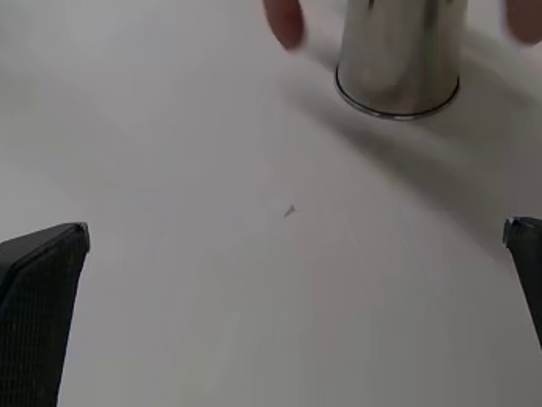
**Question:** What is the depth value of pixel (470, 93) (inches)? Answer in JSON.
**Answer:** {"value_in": 11.5}

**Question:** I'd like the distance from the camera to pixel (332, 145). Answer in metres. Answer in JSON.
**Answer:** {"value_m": 0.273}

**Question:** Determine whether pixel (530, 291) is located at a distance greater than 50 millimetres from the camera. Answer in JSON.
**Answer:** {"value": true}

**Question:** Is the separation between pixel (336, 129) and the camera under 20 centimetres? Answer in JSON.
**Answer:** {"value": false}

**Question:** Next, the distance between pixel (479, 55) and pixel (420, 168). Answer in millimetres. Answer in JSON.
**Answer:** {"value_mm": 86}

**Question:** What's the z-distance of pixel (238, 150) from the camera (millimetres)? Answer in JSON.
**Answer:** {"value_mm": 272}

